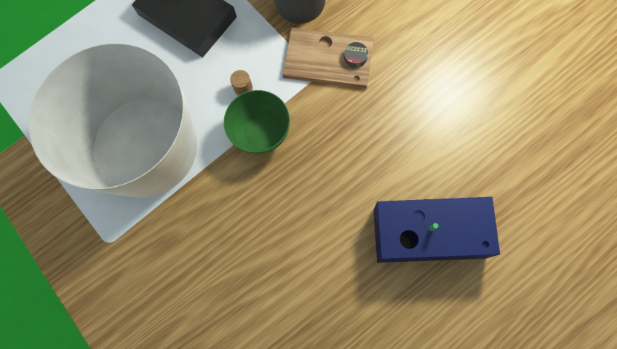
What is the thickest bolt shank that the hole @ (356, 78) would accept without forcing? 1.0 cm
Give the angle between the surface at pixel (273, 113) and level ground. 53 deg
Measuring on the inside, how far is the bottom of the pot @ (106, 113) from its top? 13.2 cm
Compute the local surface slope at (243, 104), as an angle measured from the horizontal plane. 70 deg
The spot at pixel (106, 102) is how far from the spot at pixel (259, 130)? 23.3 cm
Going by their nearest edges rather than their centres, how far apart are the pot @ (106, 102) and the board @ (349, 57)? 15.5 cm
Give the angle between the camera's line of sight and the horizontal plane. 75 deg
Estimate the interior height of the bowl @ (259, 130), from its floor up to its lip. 4.7 cm
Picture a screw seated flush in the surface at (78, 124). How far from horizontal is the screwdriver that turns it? 9 deg
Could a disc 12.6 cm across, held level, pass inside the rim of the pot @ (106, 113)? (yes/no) yes
